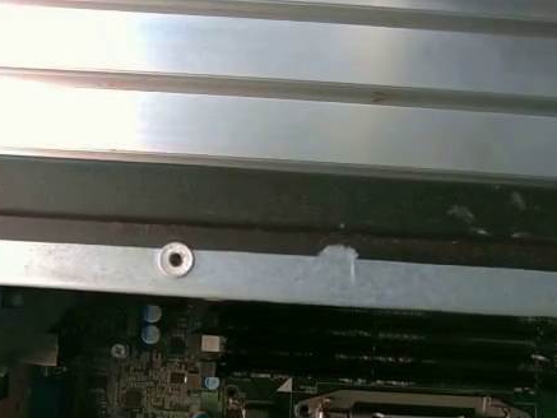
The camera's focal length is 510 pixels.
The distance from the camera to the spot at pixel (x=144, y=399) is 21.1 centimetres.
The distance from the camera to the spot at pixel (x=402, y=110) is 25.7 centimetres.
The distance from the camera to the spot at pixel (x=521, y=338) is 21.5 centimetres.
